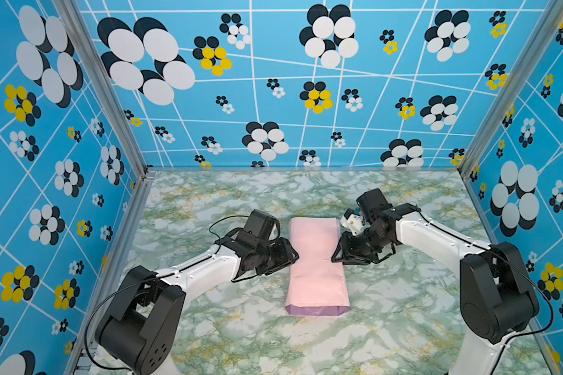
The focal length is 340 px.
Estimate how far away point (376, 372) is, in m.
0.802
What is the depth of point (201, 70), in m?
0.981
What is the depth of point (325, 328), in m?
0.873
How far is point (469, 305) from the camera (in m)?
0.525
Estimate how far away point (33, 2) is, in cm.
74.1
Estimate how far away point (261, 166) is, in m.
1.264
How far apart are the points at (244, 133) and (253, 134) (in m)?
0.032
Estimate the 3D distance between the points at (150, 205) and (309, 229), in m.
0.544
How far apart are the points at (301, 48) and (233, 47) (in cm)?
18.7
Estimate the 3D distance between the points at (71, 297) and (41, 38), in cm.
63.2
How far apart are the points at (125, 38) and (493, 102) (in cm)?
108.9
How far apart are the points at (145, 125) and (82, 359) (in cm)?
70.7
